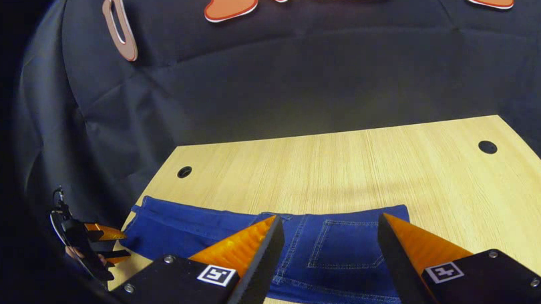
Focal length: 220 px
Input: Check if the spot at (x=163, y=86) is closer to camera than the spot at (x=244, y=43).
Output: no
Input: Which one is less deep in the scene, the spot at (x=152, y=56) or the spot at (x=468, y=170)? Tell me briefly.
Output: The spot at (x=468, y=170) is closer.
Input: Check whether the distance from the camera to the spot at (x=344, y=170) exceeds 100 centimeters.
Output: no
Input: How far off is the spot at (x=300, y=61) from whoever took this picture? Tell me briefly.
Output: The spot at (x=300, y=61) sits about 43.6 centimeters away.
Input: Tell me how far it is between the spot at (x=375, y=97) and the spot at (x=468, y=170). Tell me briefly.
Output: 29.2 centimeters
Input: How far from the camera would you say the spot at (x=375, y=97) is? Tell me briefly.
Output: 45.8 centimeters.
